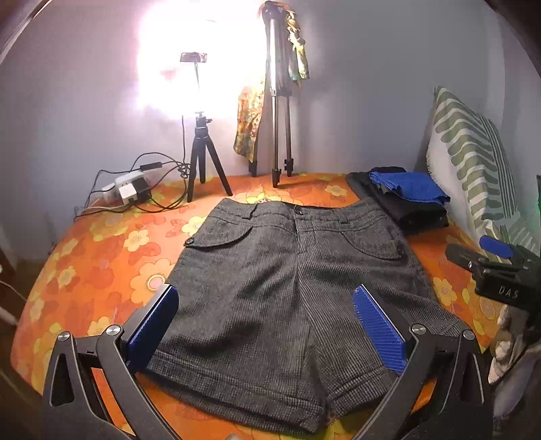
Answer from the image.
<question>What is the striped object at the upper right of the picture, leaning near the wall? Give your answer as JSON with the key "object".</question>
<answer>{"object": "pillow"}</answer>
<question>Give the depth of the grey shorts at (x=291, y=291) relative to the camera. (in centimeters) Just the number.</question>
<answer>27.4</answer>
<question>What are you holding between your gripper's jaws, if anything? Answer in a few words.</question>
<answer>Nothing, the jaws are open.</answer>
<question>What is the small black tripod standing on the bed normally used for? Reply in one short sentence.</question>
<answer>It is used to hold a camera or phone steady.</answer>
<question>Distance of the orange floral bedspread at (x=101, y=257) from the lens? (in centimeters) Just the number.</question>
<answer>33.4</answer>
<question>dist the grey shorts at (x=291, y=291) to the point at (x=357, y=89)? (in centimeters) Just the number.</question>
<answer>58.7</answer>
